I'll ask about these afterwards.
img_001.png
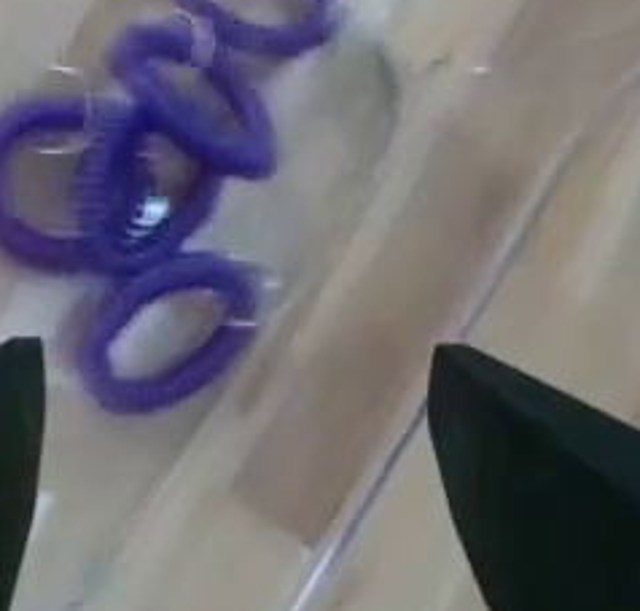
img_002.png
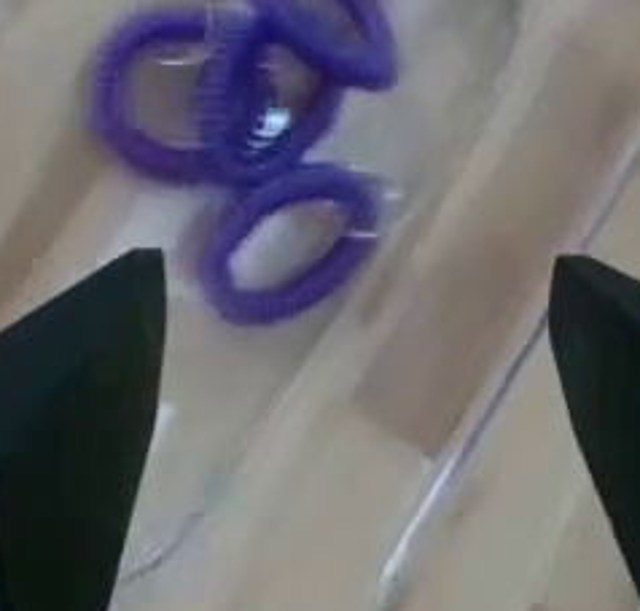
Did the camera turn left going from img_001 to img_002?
yes
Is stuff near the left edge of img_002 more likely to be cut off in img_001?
yes
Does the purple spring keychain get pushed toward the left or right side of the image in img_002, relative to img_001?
right
